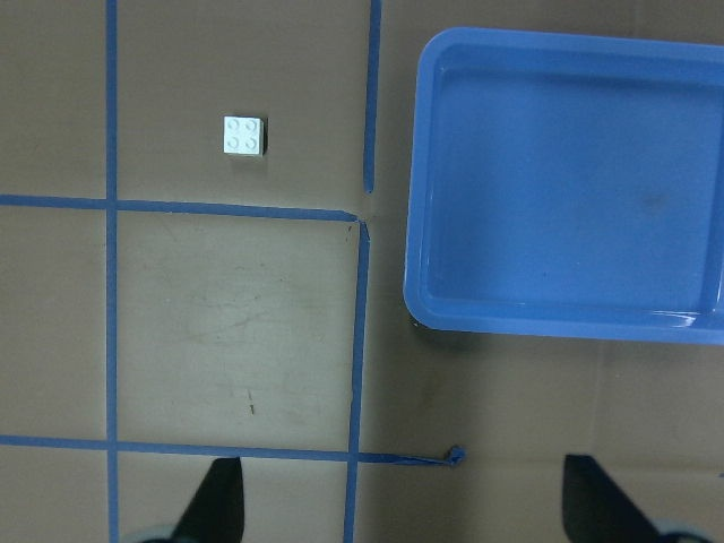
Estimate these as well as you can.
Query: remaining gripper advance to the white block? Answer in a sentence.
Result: The fingertips would draw even with the white block after a forward move of 0.330 m.
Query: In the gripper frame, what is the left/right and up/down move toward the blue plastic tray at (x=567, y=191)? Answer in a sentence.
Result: To line the gripper up with the blue plastic tray at (x=567, y=191) in its own frame, it should move 0.177 m right and 0.096 m up.
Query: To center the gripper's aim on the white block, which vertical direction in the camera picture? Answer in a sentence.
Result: From the wrist cam's viewpoint, getting the tool on the white block means going up.
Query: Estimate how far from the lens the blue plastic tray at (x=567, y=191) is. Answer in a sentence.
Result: The blue plastic tray appears at a camera distance of 0.499 m.
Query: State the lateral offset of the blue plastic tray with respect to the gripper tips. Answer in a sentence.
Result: Measured sideways from the fingers, the position of the blue plastic tray is 0.177 m right.
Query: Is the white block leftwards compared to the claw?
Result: Yep
